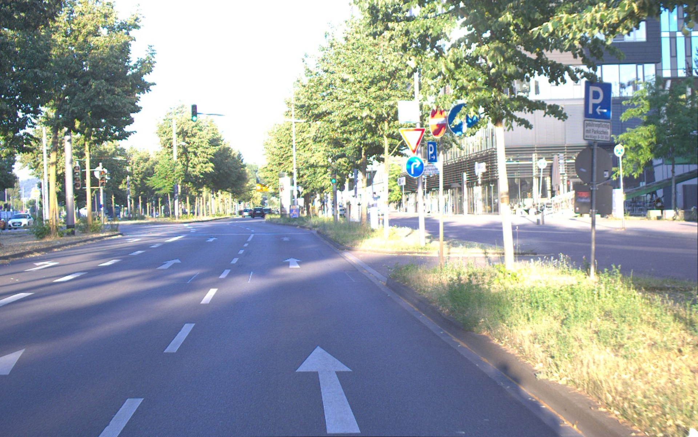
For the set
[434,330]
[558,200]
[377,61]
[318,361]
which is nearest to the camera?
[318,361]

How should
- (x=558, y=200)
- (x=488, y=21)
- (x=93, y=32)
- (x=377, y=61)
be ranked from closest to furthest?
(x=488, y=21) → (x=377, y=61) → (x=93, y=32) → (x=558, y=200)

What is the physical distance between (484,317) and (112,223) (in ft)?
151

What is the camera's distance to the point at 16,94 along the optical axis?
119 ft

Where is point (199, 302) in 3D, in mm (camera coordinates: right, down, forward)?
(-2206, 1318, 18711)

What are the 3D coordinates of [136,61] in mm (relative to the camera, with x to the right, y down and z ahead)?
(-7873, -5656, 46571)

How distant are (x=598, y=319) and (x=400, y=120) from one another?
2703 cm

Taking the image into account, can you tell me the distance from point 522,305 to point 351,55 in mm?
34490

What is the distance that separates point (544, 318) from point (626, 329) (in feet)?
3.03

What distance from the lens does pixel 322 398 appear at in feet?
32.0

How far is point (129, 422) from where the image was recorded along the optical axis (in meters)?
8.62

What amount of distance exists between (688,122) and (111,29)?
94.7 ft

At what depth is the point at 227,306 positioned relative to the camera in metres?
18.1

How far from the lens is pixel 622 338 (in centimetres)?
1075

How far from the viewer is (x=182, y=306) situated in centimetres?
1816

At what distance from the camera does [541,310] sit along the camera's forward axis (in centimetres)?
1348

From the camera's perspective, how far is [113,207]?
61380mm

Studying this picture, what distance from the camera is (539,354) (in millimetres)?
10604

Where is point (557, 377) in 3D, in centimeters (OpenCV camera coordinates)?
(162, 124, 953)

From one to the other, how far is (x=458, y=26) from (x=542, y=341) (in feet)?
24.6

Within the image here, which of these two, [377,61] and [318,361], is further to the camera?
[377,61]

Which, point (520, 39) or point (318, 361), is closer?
point (318, 361)

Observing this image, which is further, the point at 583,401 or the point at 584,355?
the point at 584,355
